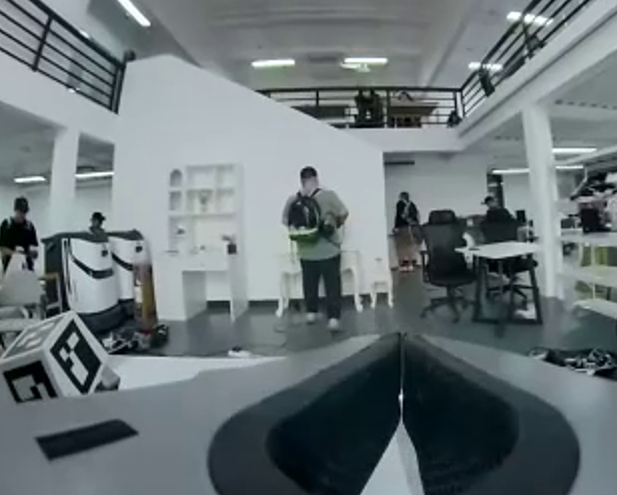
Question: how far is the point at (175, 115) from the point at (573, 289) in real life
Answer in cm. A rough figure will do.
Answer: 563 centimeters.

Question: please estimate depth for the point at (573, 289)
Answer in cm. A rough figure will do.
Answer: 281 centimeters.

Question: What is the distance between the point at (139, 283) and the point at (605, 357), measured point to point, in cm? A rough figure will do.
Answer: 437 centimeters.

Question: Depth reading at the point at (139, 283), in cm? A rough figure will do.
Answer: 360 centimeters.

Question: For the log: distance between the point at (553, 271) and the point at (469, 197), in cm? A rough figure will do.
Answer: 315 centimeters.

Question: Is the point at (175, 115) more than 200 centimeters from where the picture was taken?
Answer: Yes.

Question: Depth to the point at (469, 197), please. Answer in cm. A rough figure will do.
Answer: 539 centimeters.

